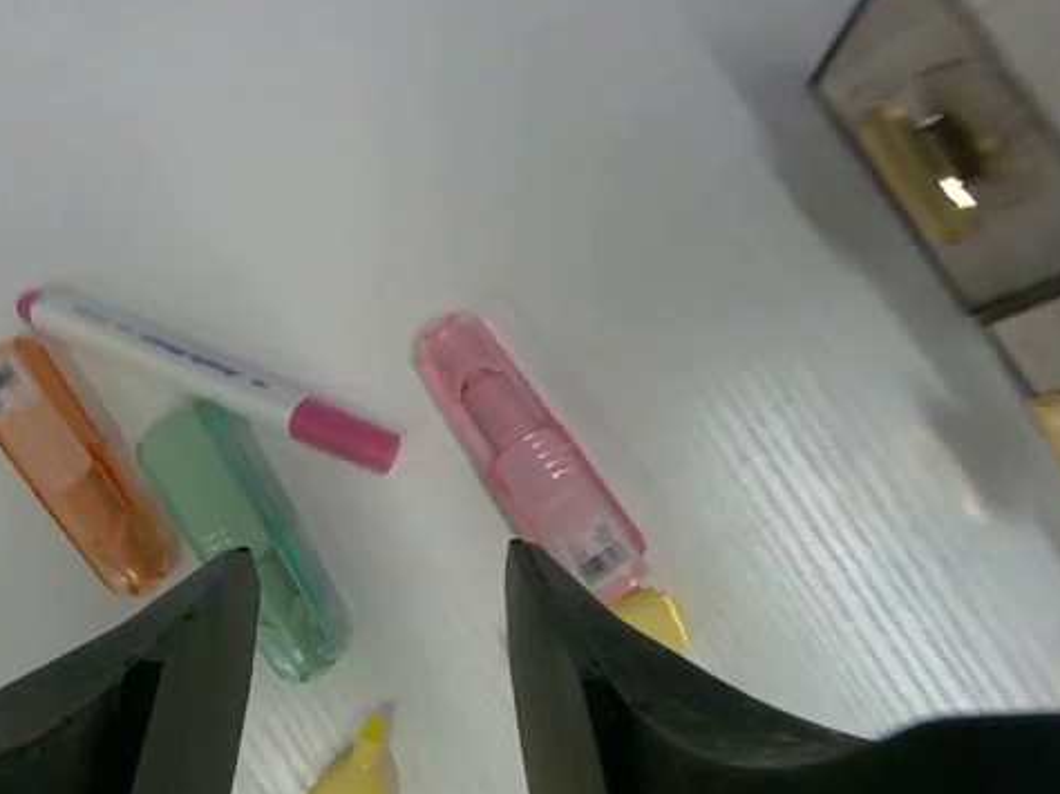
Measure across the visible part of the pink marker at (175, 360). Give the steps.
True size ≈ 12.3 cm
Edges: (23, 295), (397, 455)
Size in the image = √((397 - 23)² + (455 - 295)²) = 407 px
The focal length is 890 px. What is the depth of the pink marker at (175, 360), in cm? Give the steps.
Distance from the camera = focal length · true size / size in the image = 890 · 12.3 / 407 = 26.9 cm
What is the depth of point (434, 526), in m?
0.248
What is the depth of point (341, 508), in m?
0.252
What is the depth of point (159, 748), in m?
0.090
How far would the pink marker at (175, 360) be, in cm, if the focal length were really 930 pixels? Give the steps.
Distance from the camera = focal length · true size / size in the image = 930 · 12.3 / 407 = 28.1 cm
